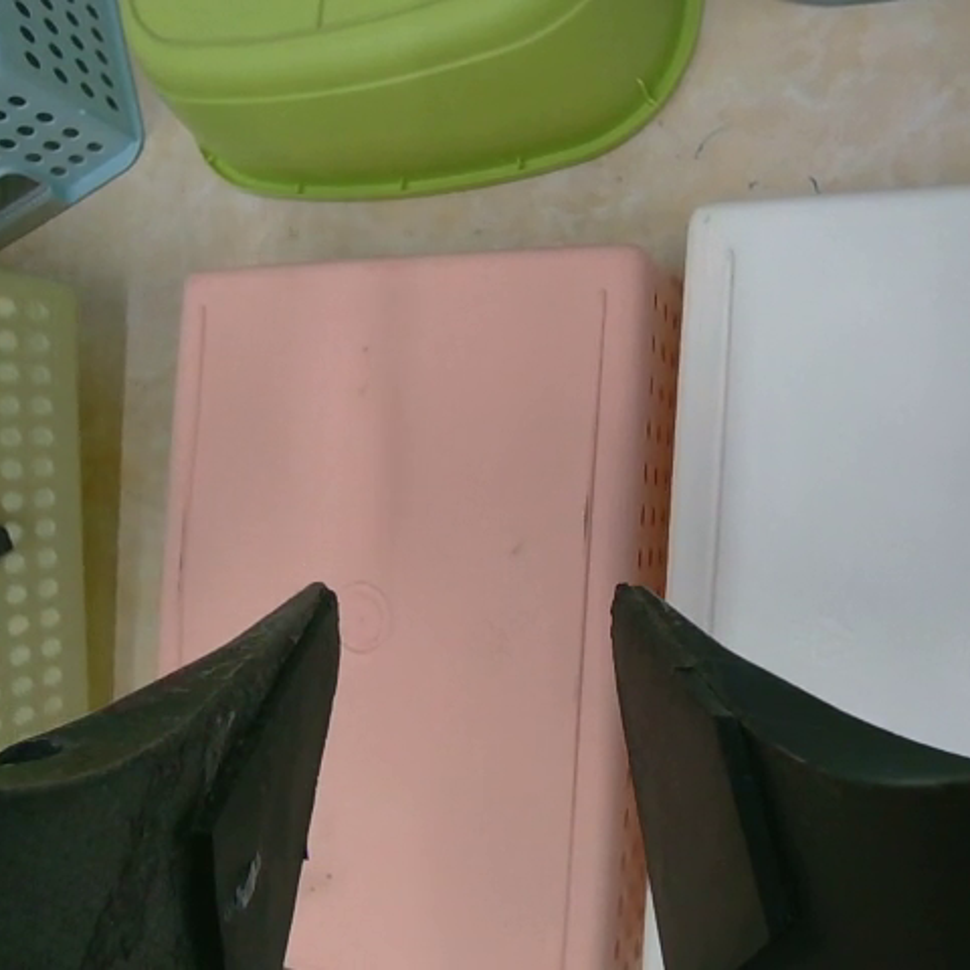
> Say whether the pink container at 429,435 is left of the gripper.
yes
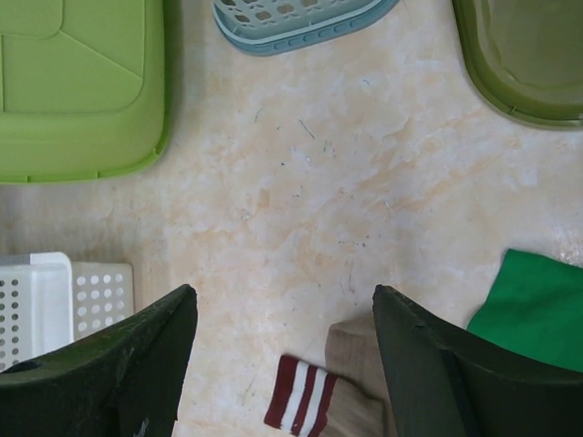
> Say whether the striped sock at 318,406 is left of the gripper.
no
